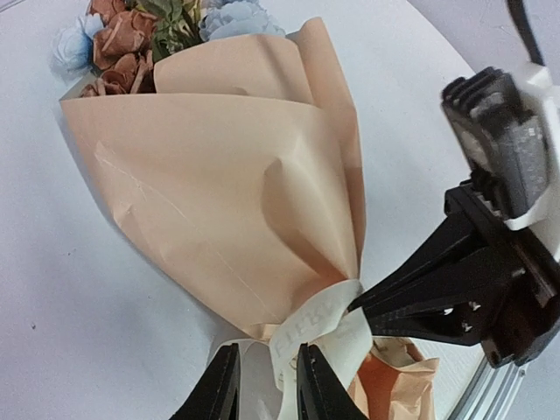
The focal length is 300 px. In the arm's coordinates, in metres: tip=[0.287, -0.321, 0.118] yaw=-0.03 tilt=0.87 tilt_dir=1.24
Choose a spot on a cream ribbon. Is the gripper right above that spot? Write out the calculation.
Cream ribbon: pixel (319, 328)
Going straight down, the gripper lands at: (218, 333)
Gap right in the image ~ 0.034 m
Gap up in the image ~ 0.007 m
Image right, in the arm's axes = (cos(yaw), sin(yaw)) = (cos(-0.03), sin(-0.03)) = (1.000, -0.030)
Image up, in the arm's axes = (-sin(yaw), cos(yaw)) = (0.030, 1.000)
Move = gap right * image right + gap up * image up = 0.034 * (1.000, -0.030) + 0.007 * (0.030, 1.000) = (0.034, 0.006) m
Goal = tip + move = (0.287, -0.321) + (0.034, 0.006) = (0.321, -0.315) m
Distance to move = sqrt(0.034**2 + 0.006**2) = 0.035 m
Lined up (within 0.02 m)? 0.035 >= 0.02, so no
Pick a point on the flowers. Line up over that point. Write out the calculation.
Flowers: pixel (131, 35)
Going straight down, the gripper lands at: (218, 333)
Gap right in the image ~ -0.097 m
Gap up in the image ~ 0.206 m
Image right, in the arm's axes = (cos(yaw), sin(yaw)) = (cos(-0.03), sin(-0.03)) = (1.000, -0.030)
Image up, in the arm's axes = (-sin(yaw), cos(yaw)) = (0.030, 1.000)
Move = gap right * image right + gap up * image up = -0.097 * (1.000, -0.030) + 0.206 * (0.030, 1.000) = (-0.091, 0.209) m
Goal = tip + move = (0.287, -0.321) + (-0.091, 0.209) = (0.196, -0.112) m
Distance to move = sqrt((-0.091)**2 + 0.209**2) = 0.228 m
Lined up before the move (within 0.02 m)? 0.228 >= 0.02, so no
